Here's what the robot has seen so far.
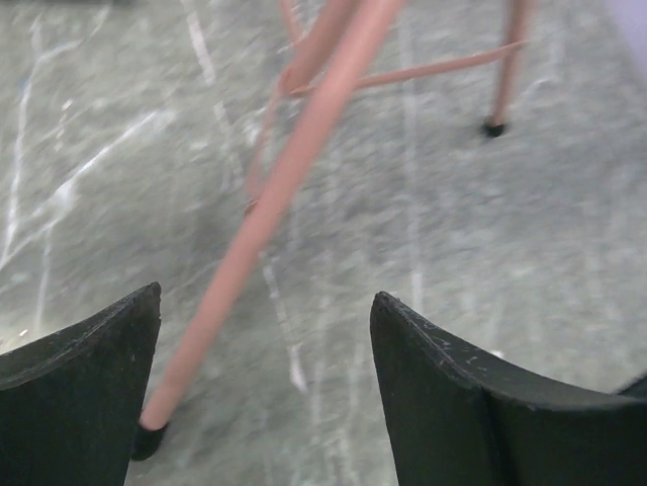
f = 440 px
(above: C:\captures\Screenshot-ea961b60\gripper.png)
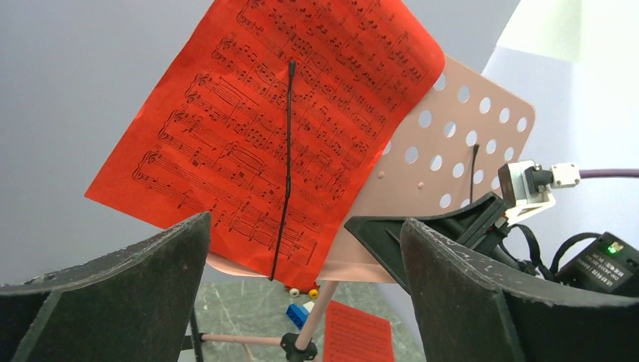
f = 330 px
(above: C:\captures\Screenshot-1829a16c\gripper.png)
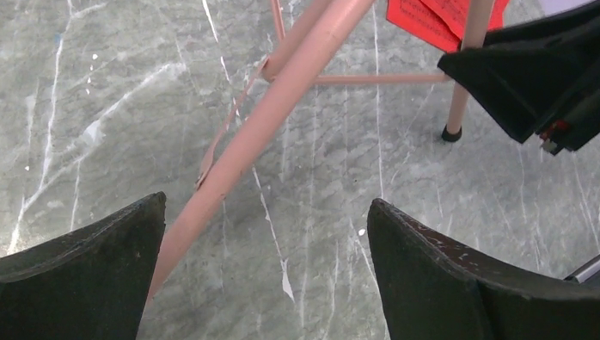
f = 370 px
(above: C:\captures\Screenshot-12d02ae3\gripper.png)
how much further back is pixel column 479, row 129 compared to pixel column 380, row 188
9.9 cm

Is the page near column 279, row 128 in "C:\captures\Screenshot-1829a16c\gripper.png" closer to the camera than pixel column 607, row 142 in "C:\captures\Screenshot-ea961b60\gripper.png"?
Yes

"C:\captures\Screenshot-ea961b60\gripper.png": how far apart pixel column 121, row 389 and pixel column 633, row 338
50.1 cm

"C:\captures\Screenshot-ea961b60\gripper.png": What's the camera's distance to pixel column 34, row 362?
7.8 cm

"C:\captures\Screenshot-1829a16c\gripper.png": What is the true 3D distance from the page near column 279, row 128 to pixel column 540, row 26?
91.6 cm

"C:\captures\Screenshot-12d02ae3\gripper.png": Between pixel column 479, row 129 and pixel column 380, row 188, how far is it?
18.6 cm

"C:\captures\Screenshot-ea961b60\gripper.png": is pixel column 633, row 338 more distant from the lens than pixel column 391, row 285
Yes

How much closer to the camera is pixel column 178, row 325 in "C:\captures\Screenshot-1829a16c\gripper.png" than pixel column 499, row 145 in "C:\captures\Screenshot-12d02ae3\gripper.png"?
35.9 cm

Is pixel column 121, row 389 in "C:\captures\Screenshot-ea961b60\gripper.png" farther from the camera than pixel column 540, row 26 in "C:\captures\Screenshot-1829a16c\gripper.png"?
No

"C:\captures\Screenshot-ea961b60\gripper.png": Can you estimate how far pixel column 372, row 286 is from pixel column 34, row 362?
27.0 cm

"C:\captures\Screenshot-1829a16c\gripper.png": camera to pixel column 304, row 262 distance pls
32.2 cm

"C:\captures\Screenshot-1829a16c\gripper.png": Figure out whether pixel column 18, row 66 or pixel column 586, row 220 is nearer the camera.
Pixel column 18, row 66

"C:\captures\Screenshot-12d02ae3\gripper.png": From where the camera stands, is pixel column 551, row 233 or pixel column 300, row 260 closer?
Pixel column 300, row 260

